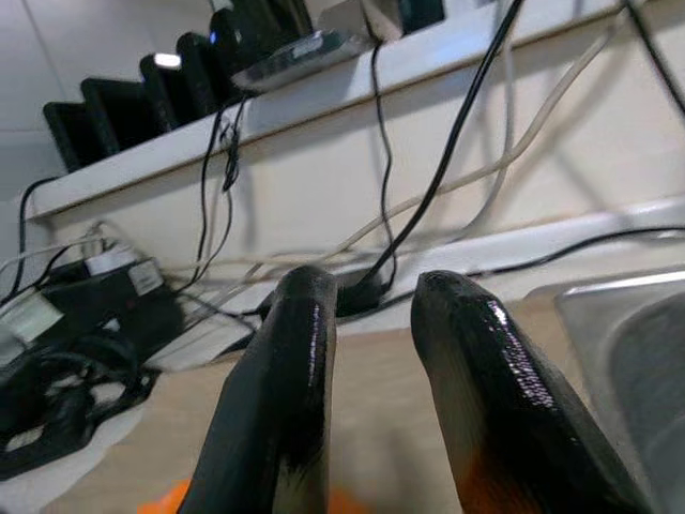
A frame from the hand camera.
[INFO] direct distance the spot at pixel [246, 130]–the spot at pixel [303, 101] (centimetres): 7.6
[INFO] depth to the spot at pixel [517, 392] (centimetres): 6.0
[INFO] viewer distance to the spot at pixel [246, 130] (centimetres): 47.2
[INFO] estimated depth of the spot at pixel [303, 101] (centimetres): 44.0
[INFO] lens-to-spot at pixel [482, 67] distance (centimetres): 32.7
